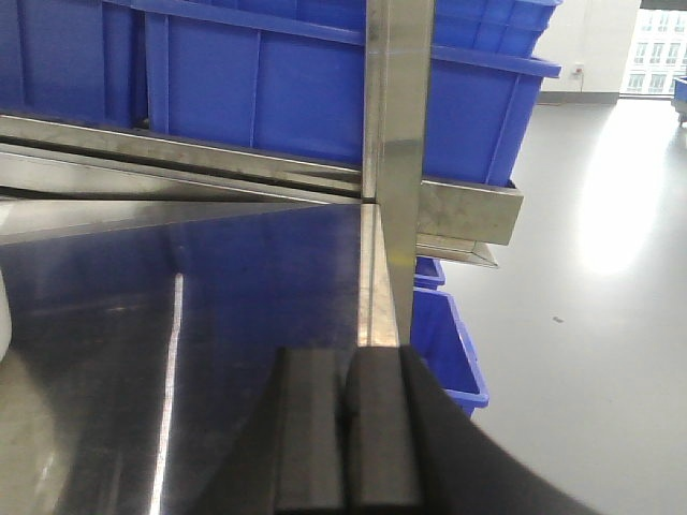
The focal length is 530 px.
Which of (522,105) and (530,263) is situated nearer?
(522,105)

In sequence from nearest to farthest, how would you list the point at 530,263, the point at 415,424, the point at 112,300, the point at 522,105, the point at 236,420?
the point at 415,424
the point at 236,420
the point at 112,300
the point at 522,105
the point at 530,263

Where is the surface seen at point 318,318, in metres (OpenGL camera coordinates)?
(-0.018, -0.058, -0.395)

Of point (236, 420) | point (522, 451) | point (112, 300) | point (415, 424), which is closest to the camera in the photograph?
point (415, 424)

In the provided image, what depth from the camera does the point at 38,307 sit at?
39.8 cm

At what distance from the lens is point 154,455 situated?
0.28m

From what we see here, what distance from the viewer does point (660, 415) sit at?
56.71 inches

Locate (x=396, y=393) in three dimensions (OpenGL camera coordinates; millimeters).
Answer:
(10, -29, -100)

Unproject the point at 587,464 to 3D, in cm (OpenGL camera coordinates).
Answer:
(57.7, -52.9, -126.8)

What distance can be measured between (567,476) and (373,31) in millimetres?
1170

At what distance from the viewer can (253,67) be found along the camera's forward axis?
59.2cm

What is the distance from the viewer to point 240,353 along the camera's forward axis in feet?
1.17

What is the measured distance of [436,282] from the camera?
1256 millimetres

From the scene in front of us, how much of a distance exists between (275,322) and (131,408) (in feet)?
0.38

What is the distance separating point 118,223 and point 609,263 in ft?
7.14

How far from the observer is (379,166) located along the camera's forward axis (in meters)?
0.56

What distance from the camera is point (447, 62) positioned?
0.57 m

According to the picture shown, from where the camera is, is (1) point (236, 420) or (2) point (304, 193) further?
(2) point (304, 193)

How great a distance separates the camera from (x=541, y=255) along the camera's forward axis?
2.27m

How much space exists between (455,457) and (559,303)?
2006mm

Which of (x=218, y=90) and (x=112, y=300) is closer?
(x=112, y=300)

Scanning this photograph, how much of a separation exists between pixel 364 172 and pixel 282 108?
124 millimetres

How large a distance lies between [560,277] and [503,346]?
22.18 inches
